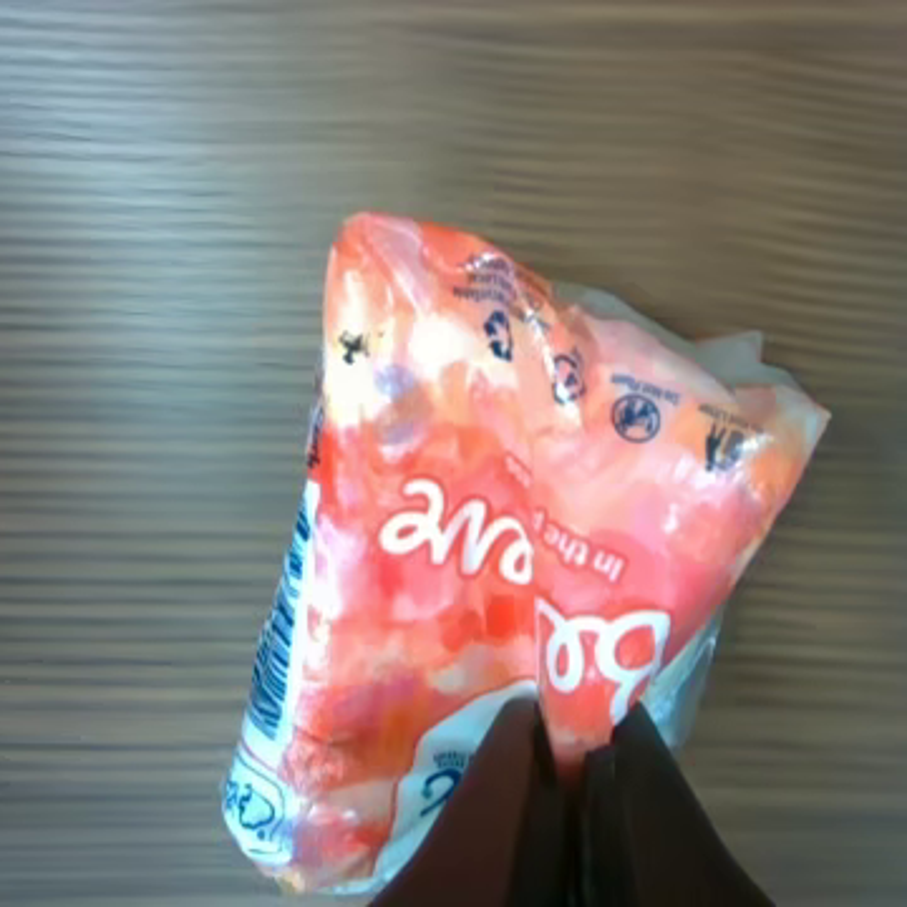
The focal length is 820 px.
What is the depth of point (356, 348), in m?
0.078
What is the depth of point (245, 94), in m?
0.103
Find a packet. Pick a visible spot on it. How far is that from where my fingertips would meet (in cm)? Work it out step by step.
Where the fingertips would meet: at (567, 744), depth: about 9.5 cm
Packet: at (560, 454), depth: about 7.8 cm
Forward = object depth - fingertip depth = 7.8 - 9.5 = -1.7 cm
Right of the fingertips: about 0.0 cm
Down from the fingertips: about -3.4 cm
Distance = sqrt(forward^2 + right^2 + down^2) = sqrt((-1.7)^2 + 0.0^2 + (-3.4)^2) = 3.8 cm
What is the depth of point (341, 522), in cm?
8.1
